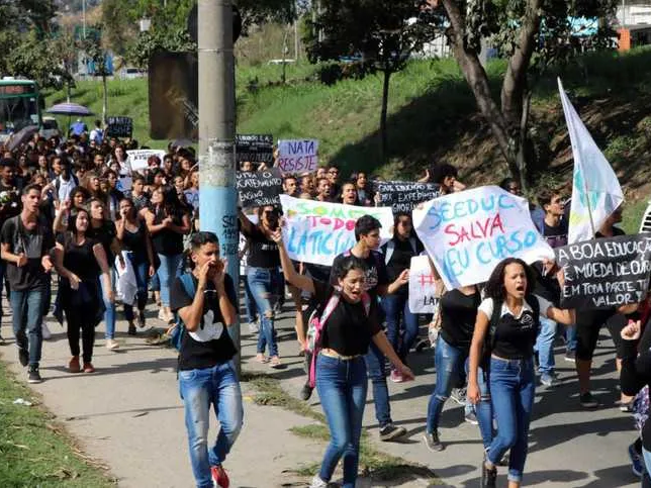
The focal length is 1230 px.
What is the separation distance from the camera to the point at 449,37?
70.9 feet

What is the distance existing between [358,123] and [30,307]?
866 inches

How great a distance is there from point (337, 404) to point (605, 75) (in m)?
21.0

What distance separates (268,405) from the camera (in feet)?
33.6

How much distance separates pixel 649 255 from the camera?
7.59m

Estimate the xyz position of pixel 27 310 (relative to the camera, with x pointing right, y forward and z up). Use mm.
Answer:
(-2739, 11371, -614)

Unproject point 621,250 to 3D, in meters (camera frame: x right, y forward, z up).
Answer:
(1.83, 7.60, -0.04)

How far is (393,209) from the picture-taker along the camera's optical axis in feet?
40.3

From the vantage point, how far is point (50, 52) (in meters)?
57.3

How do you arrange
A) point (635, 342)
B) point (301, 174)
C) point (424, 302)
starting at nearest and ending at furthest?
point (635, 342) → point (424, 302) → point (301, 174)

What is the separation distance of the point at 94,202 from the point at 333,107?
2352cm

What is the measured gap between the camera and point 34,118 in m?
38.6

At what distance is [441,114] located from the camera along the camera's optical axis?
29.3m

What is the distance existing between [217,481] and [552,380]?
4.38 meters

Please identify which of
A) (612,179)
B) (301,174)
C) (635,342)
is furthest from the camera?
(301,174)

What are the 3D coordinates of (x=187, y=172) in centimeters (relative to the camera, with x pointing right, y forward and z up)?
(-202, 1811, 105)

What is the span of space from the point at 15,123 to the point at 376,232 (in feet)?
103

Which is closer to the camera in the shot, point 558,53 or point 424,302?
point 424,302

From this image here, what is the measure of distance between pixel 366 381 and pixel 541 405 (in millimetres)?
3164

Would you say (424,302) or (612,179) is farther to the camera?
(424,302)

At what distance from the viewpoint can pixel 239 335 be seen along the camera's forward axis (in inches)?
419

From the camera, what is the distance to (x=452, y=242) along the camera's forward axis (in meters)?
9.02

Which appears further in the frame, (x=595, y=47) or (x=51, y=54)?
(x=51, y=54)
